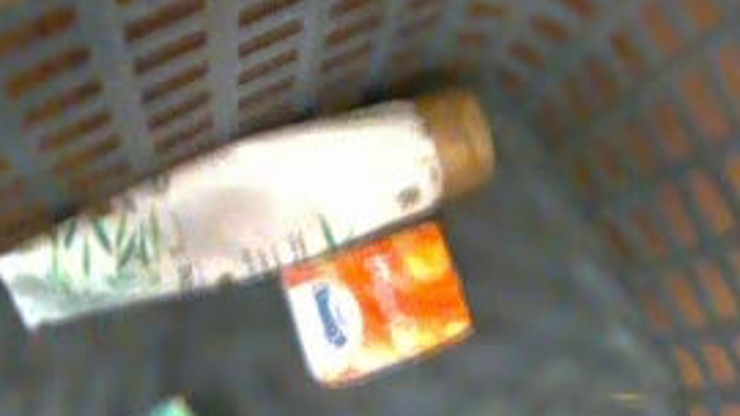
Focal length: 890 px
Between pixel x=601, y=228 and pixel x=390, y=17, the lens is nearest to pixel x=390, y=17.
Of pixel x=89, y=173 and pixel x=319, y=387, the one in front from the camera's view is pixel x=89, y=173.
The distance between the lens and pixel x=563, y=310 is 16.9 in.
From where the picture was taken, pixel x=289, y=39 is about 12.2 in away.
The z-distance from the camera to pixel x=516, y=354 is 16.6 in.
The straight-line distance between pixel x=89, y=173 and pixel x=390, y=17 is 4.8 in.
